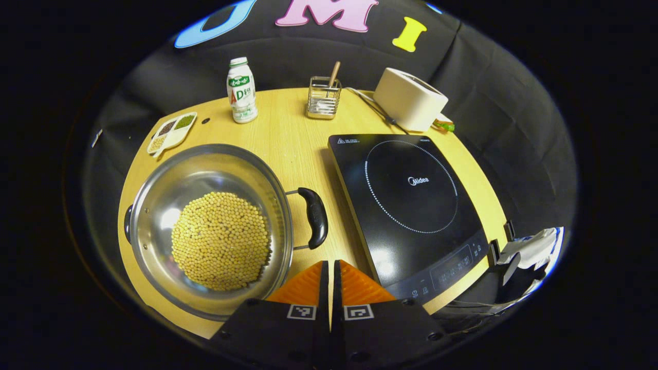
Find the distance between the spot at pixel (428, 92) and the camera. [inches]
11.2
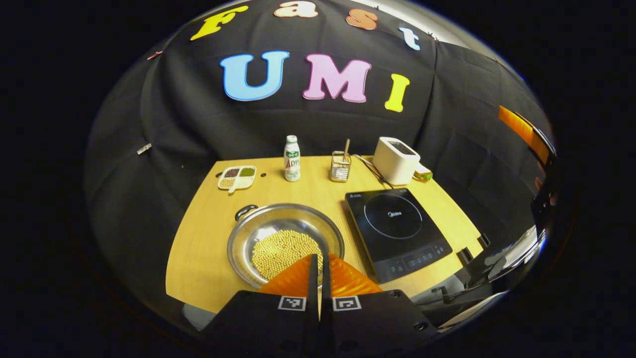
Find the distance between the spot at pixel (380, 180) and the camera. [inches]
26.7
